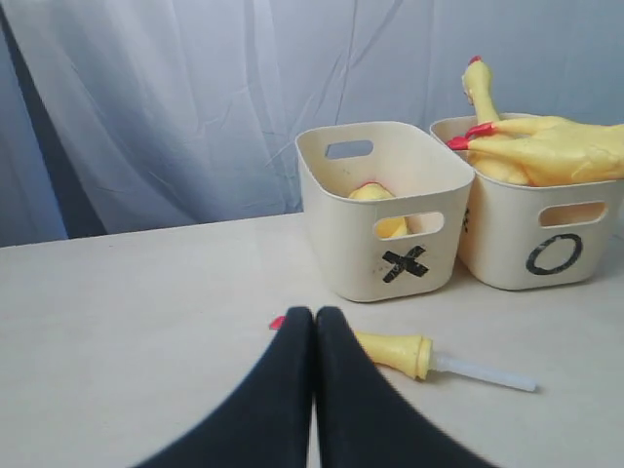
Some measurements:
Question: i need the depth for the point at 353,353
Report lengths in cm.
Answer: Estimated at 9.2 cm.

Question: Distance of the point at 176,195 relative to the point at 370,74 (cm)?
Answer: Somewhere around 46.6 cm.

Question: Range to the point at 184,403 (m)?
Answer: About 0.455 m.

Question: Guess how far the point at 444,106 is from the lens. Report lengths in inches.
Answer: I'd estimate 34.7 in.

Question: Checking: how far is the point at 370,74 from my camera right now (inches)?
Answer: Estimated at 32.5 in.

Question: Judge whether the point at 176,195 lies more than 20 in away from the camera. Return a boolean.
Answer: true

